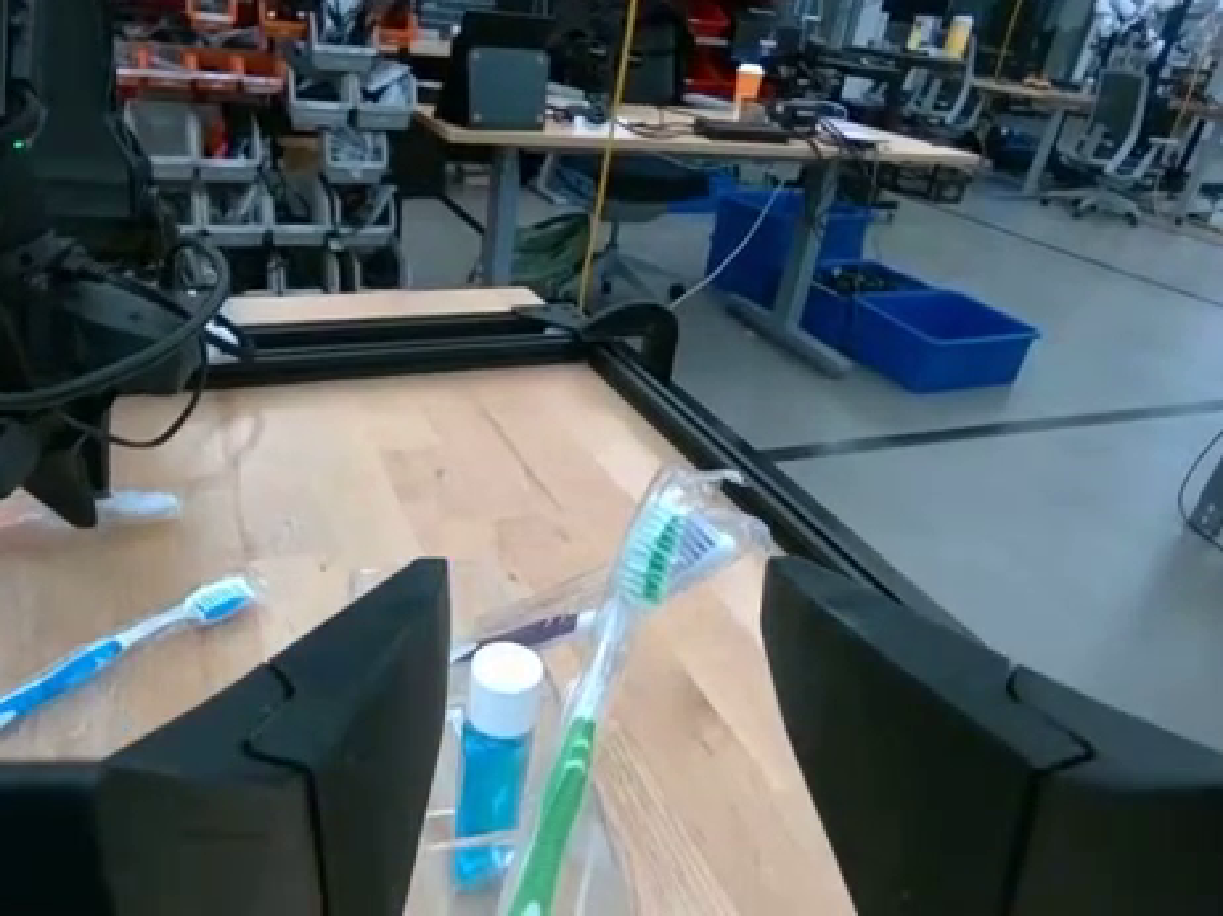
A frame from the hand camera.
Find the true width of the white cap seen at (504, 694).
21 millimetres

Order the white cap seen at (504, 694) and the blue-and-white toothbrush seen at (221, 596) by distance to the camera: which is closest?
the white cap

